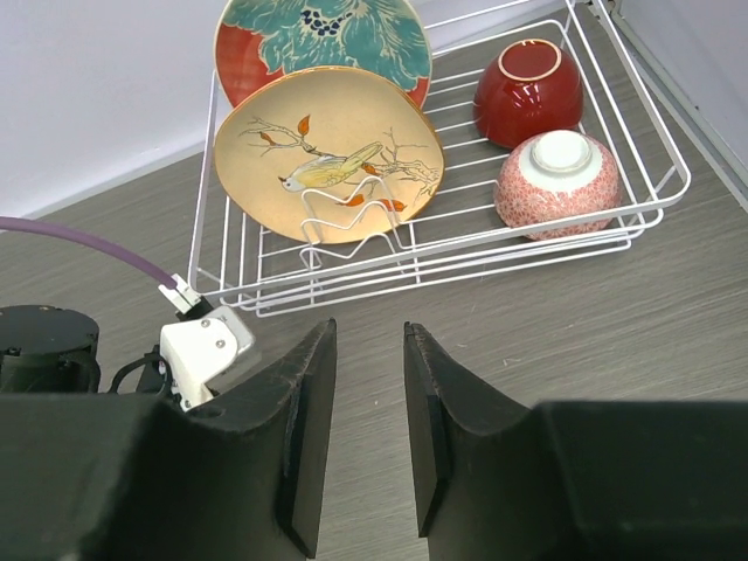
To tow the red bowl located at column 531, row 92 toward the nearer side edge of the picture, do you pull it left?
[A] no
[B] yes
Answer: [A]
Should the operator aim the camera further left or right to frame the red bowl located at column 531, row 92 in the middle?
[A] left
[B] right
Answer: [B]
